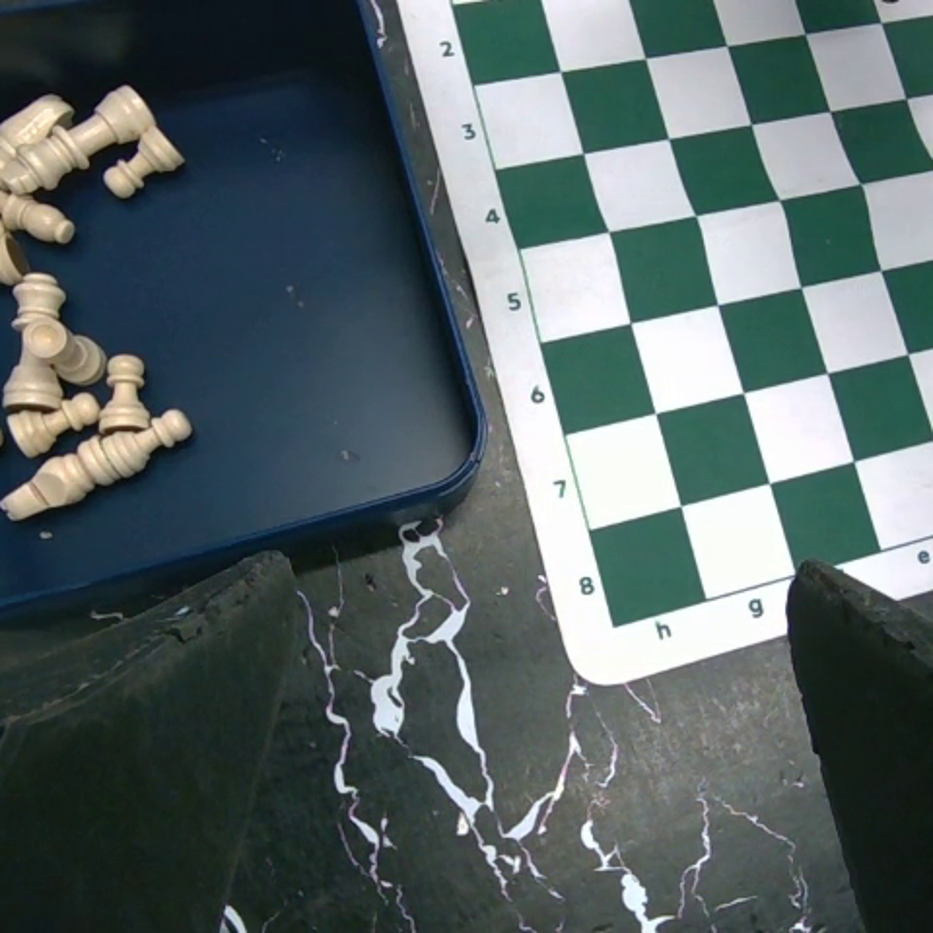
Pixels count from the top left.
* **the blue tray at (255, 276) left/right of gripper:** left
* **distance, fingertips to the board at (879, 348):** 24.6 centimeters
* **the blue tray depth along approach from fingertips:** 17.6 centimeters
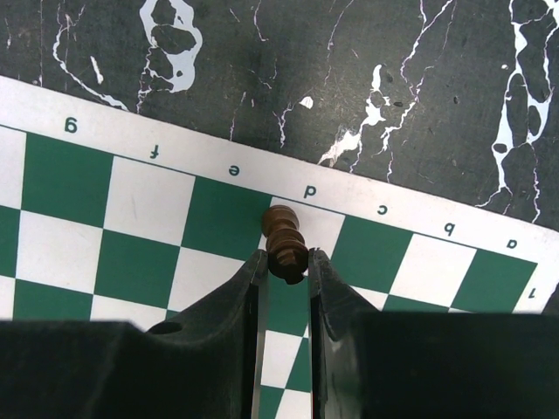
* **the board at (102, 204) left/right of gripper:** left
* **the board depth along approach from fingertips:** 3.5 centimeters
